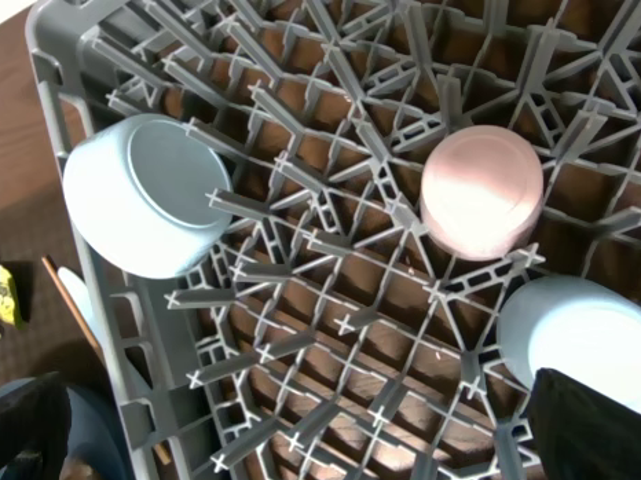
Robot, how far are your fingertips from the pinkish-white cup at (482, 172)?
About 16.8 centimetres

